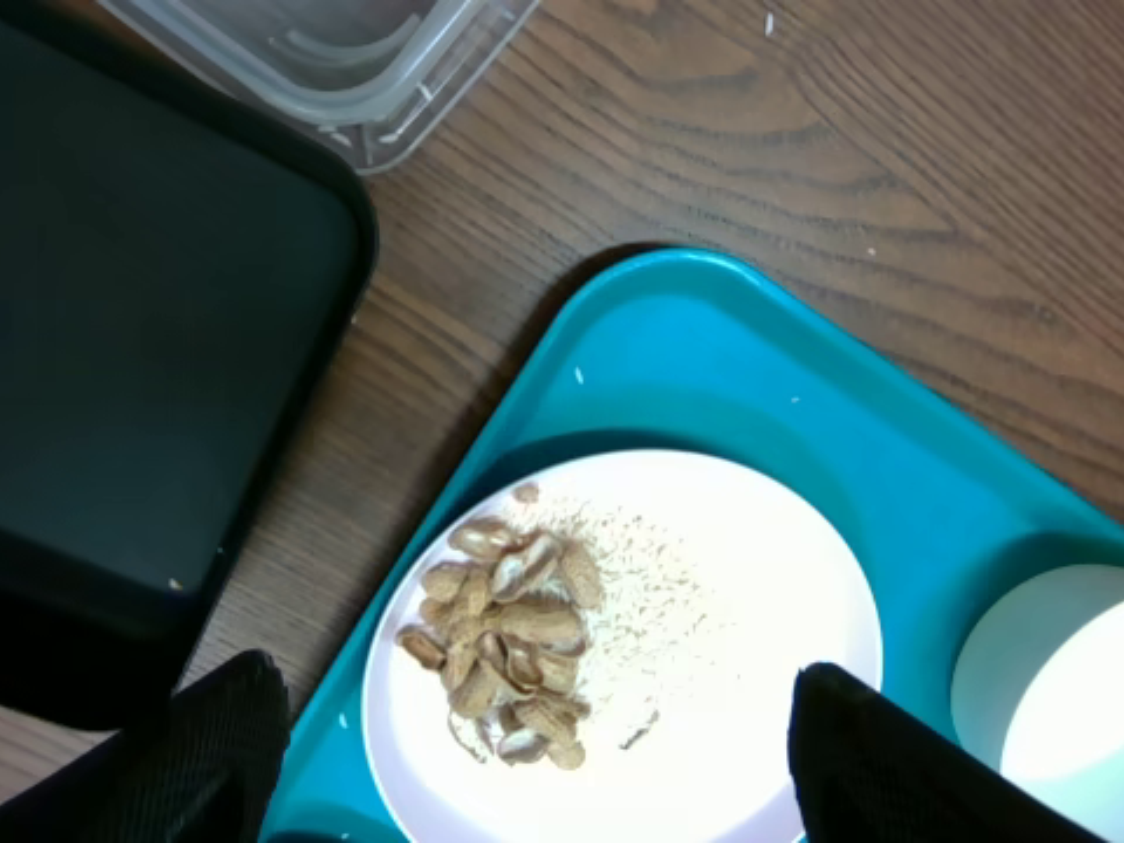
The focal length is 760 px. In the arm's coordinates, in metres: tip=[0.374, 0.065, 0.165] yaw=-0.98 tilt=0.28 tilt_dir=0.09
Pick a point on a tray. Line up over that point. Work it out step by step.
Tray: pixel (687, 361)
Going straight down, the gripper lands at: (470, 415)
Gap right in the image ≈ 0.074 m
Gap up in the image ≈ 0.018 m
Image right, in the arm's axes = (cos(yaw), sin(yaw)) = (cos(-0.98), sin(-0.98)) = (0.557, -0.830)
Image up, in the arm's axes = (-sin(yaw), cos(yaw)) = (0.830, 0.557)
Move = gap right · image right + gap up · image up = 0.074 · (0.557, -0.830) + 0.018 · (0.830, 0.557) = (0.056, -0.051) m
Target = tip + move = (0.374, 0.065) + (0.056, -0.051) = (0.430, 0.014) m
Distance to move = √(0.056² + (-0.051)²) = 0.076 m
Lined up before moving (within 0.02 m)? 0.076 ≥ 0.02, so no
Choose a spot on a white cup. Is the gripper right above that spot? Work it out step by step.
White cup: pixel (1118, 694)
Going straight down, the gripper lands at: (470, 415)
Gap right in the image ≈ 0.264 m
Gap up in the image ≈ -0.119 m
Image right, in the arm's axes = (cos(yaw), sin(yaw)) = (cos(-0.98), sin(-0.98)) = (0.557, -0.830)
Image up, in the arm's axes = (-sin(yaw), cos(yaw)) = (0.830, 0.557)
Move = gap right · image right + gap up · image up = 0.264 · (0.557, -0.830) + (-0.119) · (0.830, 0.557) = (0.048, -0.285) m
Target = tip + move = (0.374, 0.065) + (0.048, -0.285) = (0.422, -0.220) m
Distance to move = √(0.048² + (-0.285)²) = 0.289 m
Lined up (within 0.02 m)? 0.289 ≥ 0.02, so no
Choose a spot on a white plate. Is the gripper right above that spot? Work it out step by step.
White plate: pixel (696, 785)
Going straight down, the gripper lands at: (470, 415)
Gap right in the image ≈ 0.087 m
Gap up in the image ≈ -0.149 m
Image right, in the arm's axes = (cos(yaw), sin(yaw)) = (cos(-0.98), sin(-0.98)) = (0.557, -0.830)
Image up, in the arm's axes = (-sin(yaw), cos(yaw)) = (0.830, 0.557)
Move = gap right · image right + gap up · image up = 0.087 · (0.557, -0.830) + (-0.149) · (0.830, 0.557) = (-0.075, -0.155) m
Target = tip + move = (0.374, 0.065) + (-0.075, -0.155) = (0.299, -0.090) m
Distance to move = √((-0.075)² + (-0.155)²) = 0.172 m
Lined up (within 0.02 m)? 0.172 ≥ 0.02, so no
